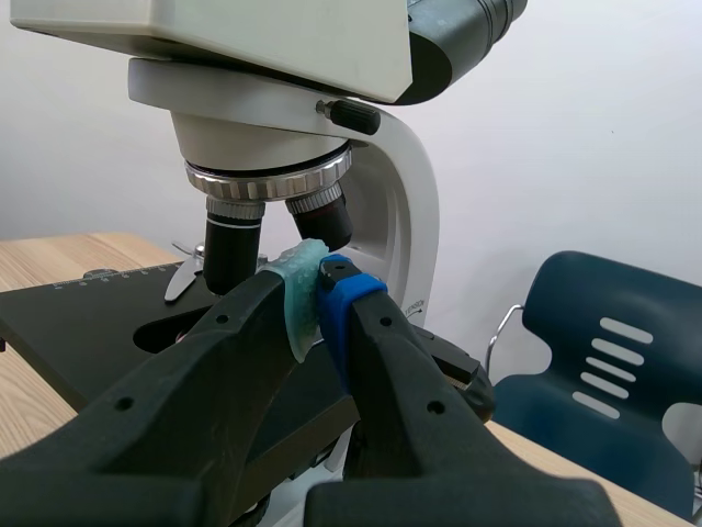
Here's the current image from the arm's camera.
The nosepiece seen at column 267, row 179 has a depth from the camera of 152 millimetres.
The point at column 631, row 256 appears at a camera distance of 1026 millimetres.
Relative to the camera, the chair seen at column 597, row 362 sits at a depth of 1001 millimetres.
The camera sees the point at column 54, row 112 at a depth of 1045 millimetres.
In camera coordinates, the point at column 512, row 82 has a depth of 994 millimetres.
